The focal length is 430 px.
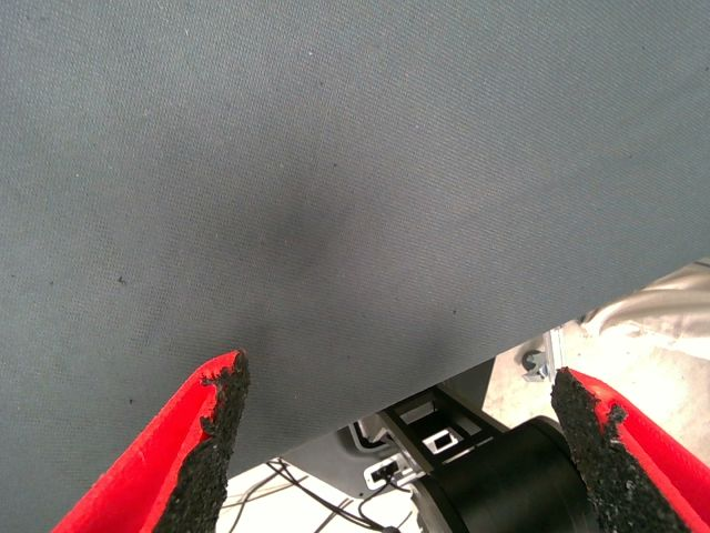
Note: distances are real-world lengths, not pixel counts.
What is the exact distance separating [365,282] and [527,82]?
89mm

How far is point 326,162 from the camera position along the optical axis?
0.440 feet

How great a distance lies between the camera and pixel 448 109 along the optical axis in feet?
0.465

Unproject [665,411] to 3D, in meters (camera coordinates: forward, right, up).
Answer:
(1.486, 1.054, -0.489)

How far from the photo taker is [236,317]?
13.8cm

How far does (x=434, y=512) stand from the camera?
400 millimetres

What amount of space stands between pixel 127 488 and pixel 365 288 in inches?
3.88

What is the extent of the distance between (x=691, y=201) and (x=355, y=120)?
0.158 m

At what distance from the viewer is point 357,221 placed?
14.2 cm

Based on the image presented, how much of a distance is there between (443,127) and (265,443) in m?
0.126

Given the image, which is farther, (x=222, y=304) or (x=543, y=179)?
(x=543, y=179)

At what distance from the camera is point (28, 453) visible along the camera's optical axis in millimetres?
129

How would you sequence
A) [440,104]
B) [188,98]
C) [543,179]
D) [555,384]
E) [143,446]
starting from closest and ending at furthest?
[143,446] → [555,384] → [188,98] → [440,104] → [543,179]

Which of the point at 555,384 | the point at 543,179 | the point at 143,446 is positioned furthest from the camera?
the point at 543,179

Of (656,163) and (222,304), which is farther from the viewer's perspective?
(656,163)

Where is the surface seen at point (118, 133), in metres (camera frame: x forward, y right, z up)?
(0.114, -0.065, 0.037)

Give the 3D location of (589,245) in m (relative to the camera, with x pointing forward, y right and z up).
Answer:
(0.177, 0.094, 0.010)

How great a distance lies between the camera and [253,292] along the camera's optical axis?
0.138 metres

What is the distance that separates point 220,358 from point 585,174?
149 millimetres

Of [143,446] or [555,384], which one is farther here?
[555,384]

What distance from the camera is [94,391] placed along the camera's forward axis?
130 mm

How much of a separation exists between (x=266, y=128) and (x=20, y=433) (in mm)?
116

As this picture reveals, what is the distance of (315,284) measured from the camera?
14.4cm
